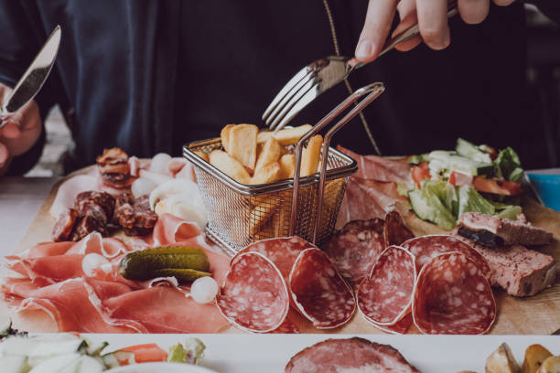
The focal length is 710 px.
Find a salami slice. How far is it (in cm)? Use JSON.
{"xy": [441, 247], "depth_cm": 51.5}
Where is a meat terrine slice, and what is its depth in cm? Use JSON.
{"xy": [518, 268], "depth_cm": 51.3}
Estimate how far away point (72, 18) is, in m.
0.70
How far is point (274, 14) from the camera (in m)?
0.69
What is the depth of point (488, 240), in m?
0.54
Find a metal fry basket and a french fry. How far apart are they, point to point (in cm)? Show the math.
Metal fry basket: at (278, 197), depth ≈ 52.2 cm
French fry: at (285, 134), depth ≈ 55.9 cm
Difference across the image ≈ 4.9 cm
Depth difference = 55.9 − 52.2 = 3.7 cm
Straight-line distance = √(difference across the image² + depth difference²) = √(4.9² + 3.7²) = 6.1 cm
